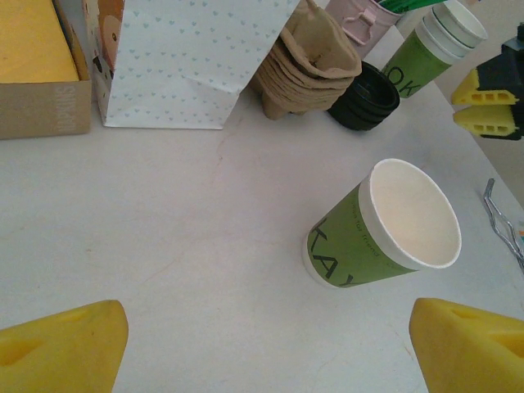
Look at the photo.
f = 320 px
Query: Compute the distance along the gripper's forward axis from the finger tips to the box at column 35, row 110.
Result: 152 mm from the fingertips.
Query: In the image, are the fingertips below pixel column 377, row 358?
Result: No.
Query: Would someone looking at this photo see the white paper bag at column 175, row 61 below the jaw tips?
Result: No.
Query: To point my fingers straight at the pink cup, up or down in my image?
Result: Move the hand up.
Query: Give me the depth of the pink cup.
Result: Close to 407 mm.
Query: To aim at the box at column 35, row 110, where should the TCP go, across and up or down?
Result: Roughly 158 mm to the left and 30 mm up.
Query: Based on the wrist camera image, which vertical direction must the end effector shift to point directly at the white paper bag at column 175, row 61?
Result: Camera frame says up.
